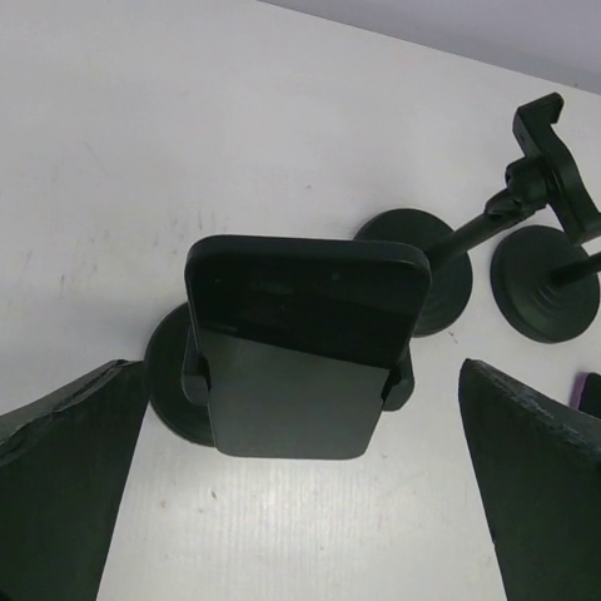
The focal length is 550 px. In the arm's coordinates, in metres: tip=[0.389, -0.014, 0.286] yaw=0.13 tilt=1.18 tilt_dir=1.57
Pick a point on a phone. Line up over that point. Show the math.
Phone: pixel (306, 339)
Where the gripper would land: (252, 397)
Error right in the picture ≈ 0.009 m
Error up in the picture ≈ 0.015 m
Picture right, in the arm's axes = (cos(yaw), sin(yaw)) = (cos(0.13), sin(0.13)) = (0.992, 0.130)
Picture up, in the arm's axes = (-sin(yaw), cos(yaw)) = (-0.130, 0.992)
Move = error right * picture right + error up * picture up = 0.009 * (0.992, 0.130) + 0.015 * (-0.130, 0.992) = (0.007, 0.016) m
Goal = tip + move = (0.389, -0.014) + (0.007, 0.016) = (0.396, 0.002) m
Distance to move = sqrt(0.007^2 + 0.016^2) = 0.017 m
Lined up already (within 0.02 m)? 0.017 < 0.02, so yes
